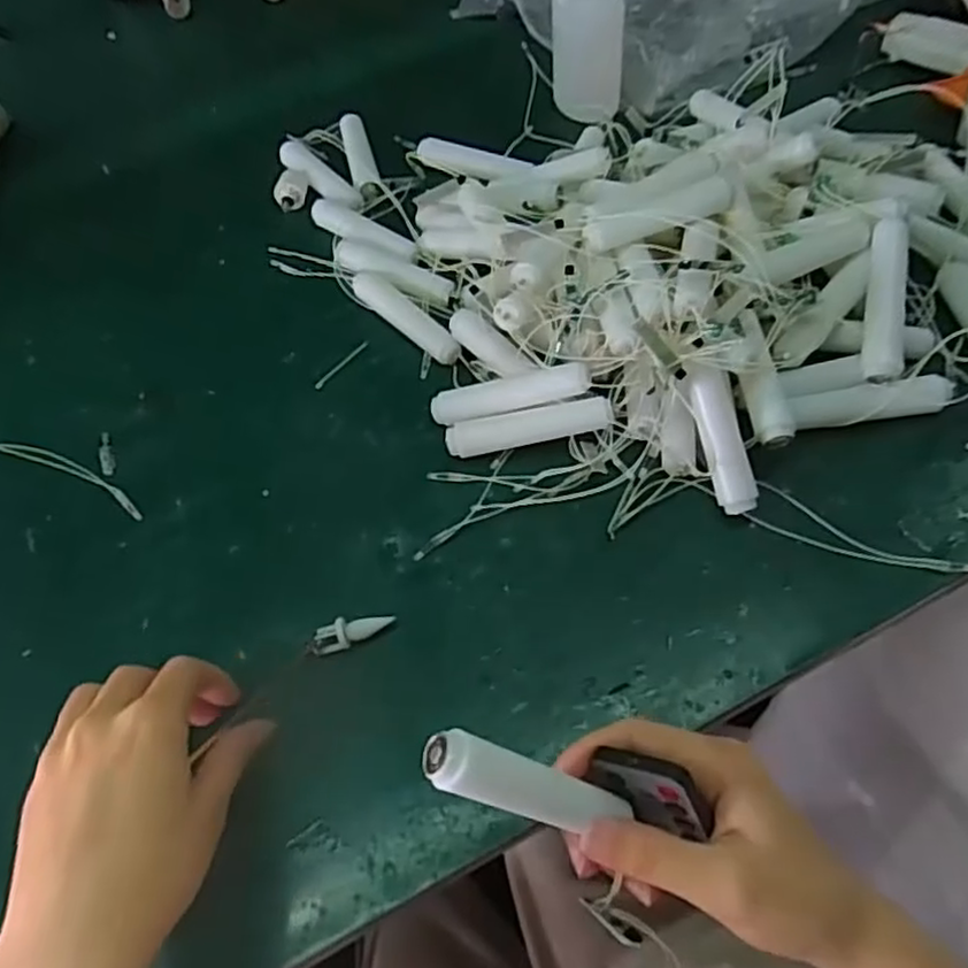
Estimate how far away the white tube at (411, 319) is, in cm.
47.6
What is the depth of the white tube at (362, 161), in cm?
56.5
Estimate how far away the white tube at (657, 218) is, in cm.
42.9
